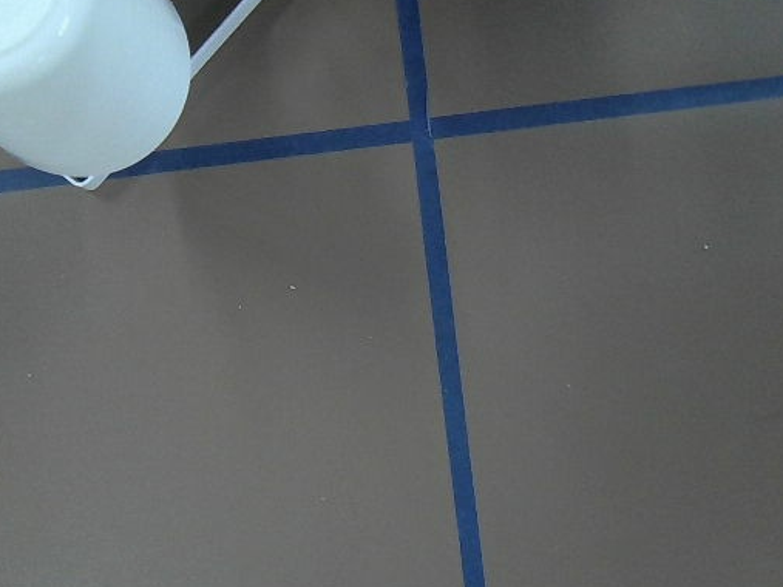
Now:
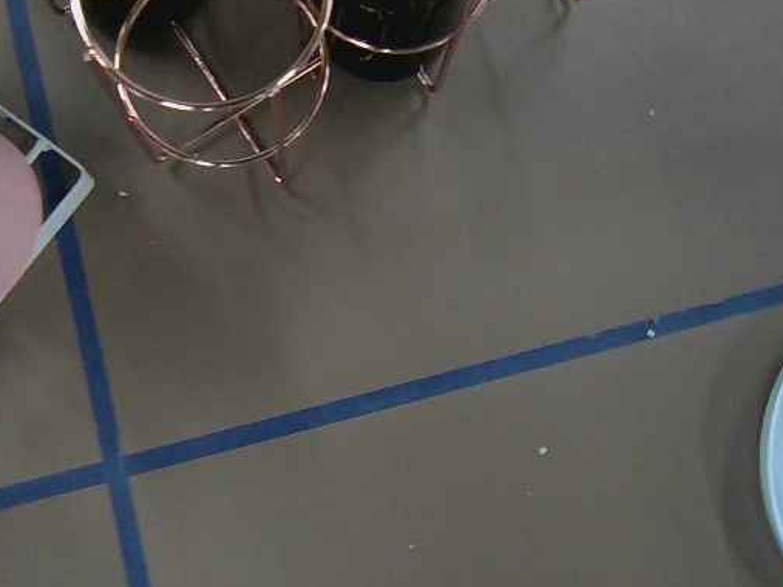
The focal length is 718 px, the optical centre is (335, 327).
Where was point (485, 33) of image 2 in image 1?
out of view
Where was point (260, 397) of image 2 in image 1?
[575, 76]
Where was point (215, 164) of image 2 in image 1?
out of view
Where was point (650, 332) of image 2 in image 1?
out of view
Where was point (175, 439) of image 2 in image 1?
[485, 107]
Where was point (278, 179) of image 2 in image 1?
out of view
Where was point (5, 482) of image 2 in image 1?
[311, 128]
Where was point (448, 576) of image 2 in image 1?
[736, 281]
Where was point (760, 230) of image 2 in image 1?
out of view
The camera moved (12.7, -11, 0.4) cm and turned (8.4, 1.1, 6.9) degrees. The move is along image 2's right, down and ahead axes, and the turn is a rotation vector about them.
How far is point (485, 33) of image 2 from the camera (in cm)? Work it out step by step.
Match in image 1: out of view, so can't triangulate
Depth by eye ≈ 36.1 cm
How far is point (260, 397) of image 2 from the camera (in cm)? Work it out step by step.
Match in image 1: (575, 76)
Lens distortion: small
Corrected for the turn = (575, 76) rotated by (-8.4, -1.1, -6.9) degrees = (526, 165)
Disparity in x = 526 − 260 = 266 px
Pixels from centre = 526 − 335 = 191 px
Depth = (focal length × move right − pixels from centre × move ahead) ÷ disparity = (718 × 12.7 − 191 × 0.4) ÷ 266 = (9118.6 − 76.4) ÷ 266 = 9042.2 ÷ 266 = 34.0 cm
